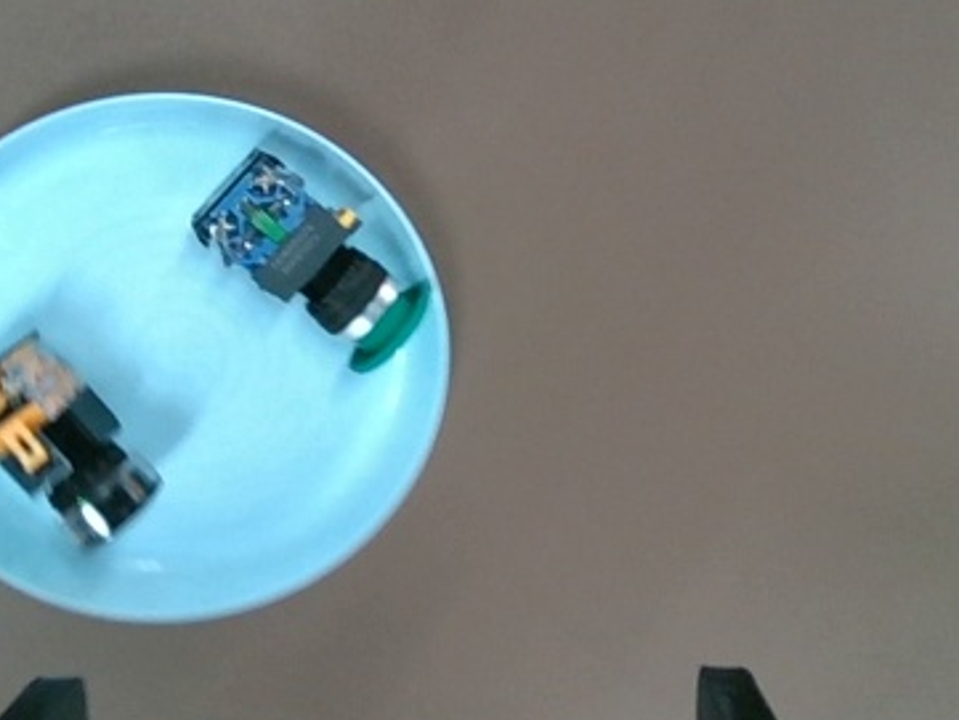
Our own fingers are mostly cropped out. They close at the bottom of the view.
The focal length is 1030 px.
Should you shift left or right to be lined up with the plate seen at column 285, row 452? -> Confirmed: left.
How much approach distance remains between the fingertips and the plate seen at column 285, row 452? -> The plate seen at column 285, row 452 is 8.3 inches ahead.
